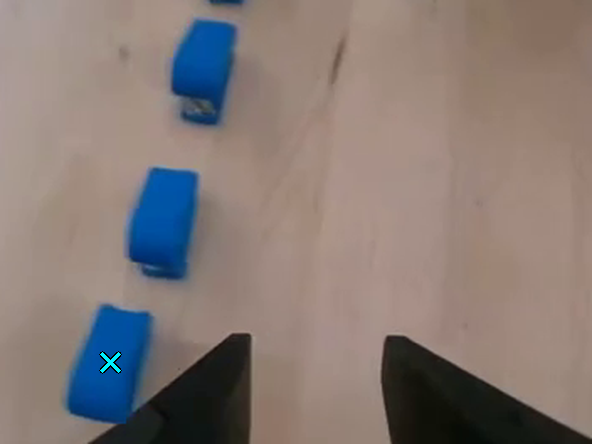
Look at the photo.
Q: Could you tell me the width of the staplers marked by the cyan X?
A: roughly 0.021 m
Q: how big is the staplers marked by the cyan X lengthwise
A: roughly 0.036 m
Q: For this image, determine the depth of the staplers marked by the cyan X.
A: roughly 0.175 m
